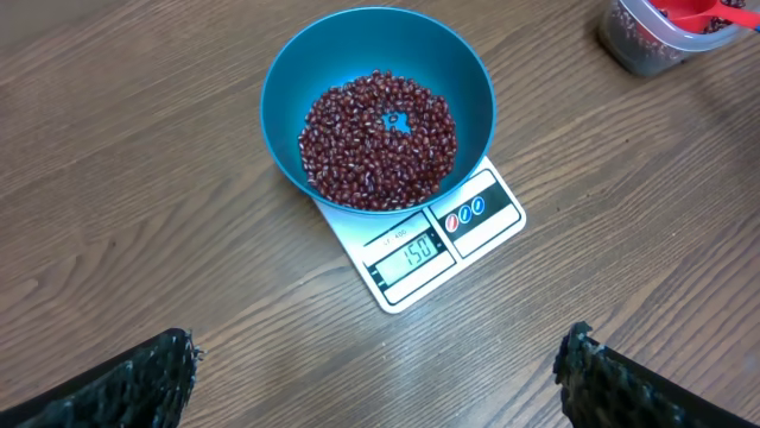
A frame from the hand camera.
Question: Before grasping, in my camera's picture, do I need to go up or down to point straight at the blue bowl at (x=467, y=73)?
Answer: up

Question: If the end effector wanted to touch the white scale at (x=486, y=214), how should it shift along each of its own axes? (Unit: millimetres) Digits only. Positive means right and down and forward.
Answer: (93, 77, 236)

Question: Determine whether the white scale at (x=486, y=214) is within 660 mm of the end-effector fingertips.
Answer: yes

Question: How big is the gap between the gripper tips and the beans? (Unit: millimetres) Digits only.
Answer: 247

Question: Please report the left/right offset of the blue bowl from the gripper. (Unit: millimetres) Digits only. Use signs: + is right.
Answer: 67

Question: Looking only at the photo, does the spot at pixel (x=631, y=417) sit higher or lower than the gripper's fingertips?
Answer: lower

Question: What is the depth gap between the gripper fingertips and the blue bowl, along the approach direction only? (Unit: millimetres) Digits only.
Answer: 249

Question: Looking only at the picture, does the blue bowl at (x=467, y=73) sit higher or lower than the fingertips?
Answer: higher

